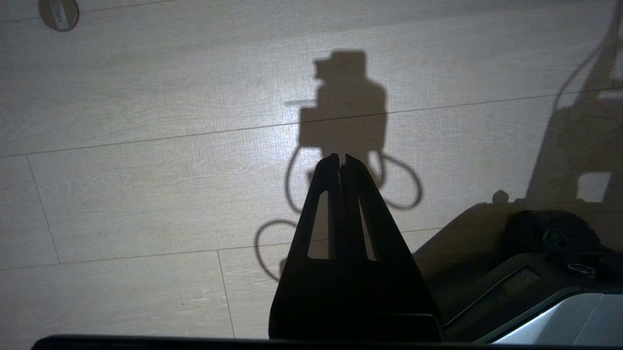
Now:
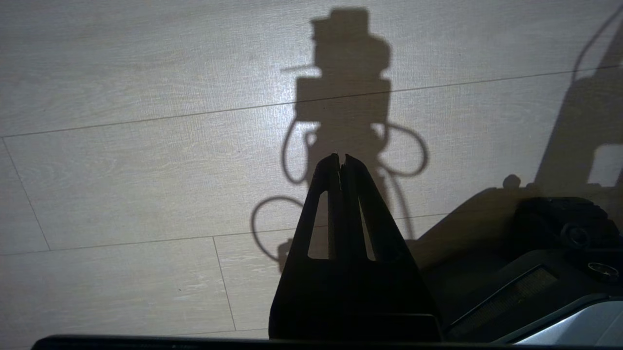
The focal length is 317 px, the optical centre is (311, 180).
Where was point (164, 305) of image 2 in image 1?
[167, 320]
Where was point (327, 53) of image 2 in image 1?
[326, 80]
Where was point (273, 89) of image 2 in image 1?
[278, 110]
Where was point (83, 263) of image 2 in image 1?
[90, 277]
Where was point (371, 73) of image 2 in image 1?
[366, 96]
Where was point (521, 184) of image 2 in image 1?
[509, 200]
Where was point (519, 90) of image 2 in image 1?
[502, 112]
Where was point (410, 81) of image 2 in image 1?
[402, 104]
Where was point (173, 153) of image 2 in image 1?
[183, 169]
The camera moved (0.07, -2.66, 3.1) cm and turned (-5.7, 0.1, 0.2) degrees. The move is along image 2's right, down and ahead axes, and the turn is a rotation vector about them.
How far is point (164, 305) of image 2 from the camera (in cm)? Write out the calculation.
In image 1: (167, 320)
Lens distortion: small
Without the rotation = (167, 320) rotated by (5.7, -0.1, -0.2) degrees = (172, 284)
Disparity in y = 284 - 305 = -21 px
Pixels from centre = 284 - 180 = 104 px
Depth = (focal length · move down - pixels from centre · move ahead) / disparity = (317 · (-2.66) - 104 · 3.1) / (-21) = (-843.22 - 322.4) / (-21) = -1165.62 / (-21) = 55.5 cm
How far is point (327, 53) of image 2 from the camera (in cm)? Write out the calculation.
In image 1: (326, 80)
Lens distortion: small
Without the rotation = (326, 80) rotated by (5.7, -0.1, -0.2) degrees = (326, 44)
Disparity in y = 44 - 53 = -9 px, too small to triangulate
Depth ≈ 42.6 cm
